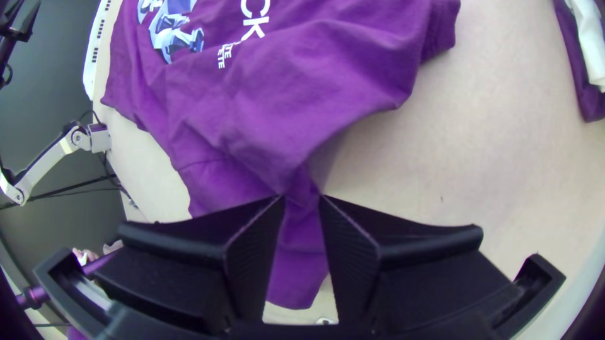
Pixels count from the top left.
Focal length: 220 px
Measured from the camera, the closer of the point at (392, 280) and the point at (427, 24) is the point at (392, 280).
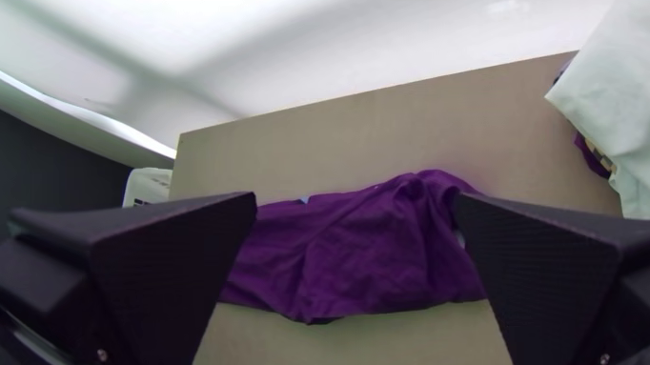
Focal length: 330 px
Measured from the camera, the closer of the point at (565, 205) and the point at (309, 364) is the point at (565, 205).
